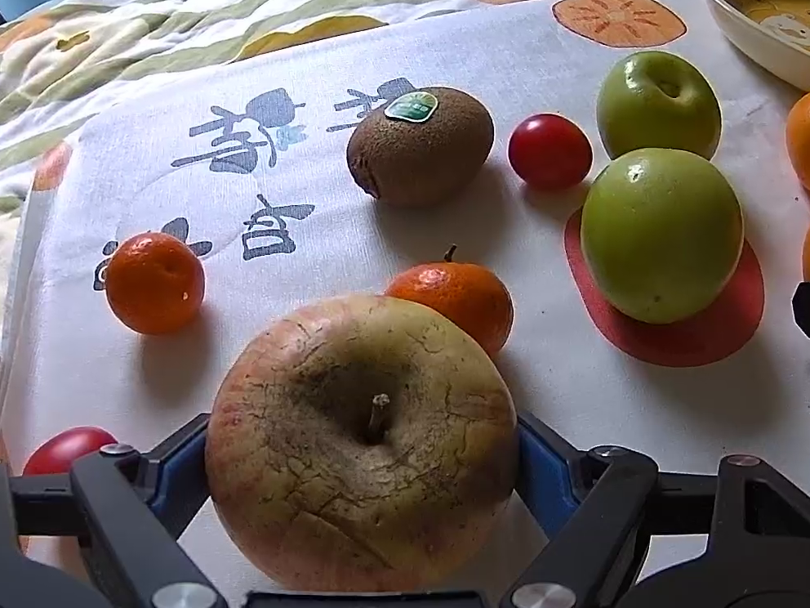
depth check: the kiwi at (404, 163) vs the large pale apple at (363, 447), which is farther The kiwi.
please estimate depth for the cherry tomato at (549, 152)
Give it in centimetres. ~22.0 centimetres.
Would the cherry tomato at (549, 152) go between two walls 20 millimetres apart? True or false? False.
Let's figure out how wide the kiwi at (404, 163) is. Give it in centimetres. ~4.2 centimetres.
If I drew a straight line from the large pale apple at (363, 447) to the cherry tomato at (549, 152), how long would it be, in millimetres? ~151 millimetres.
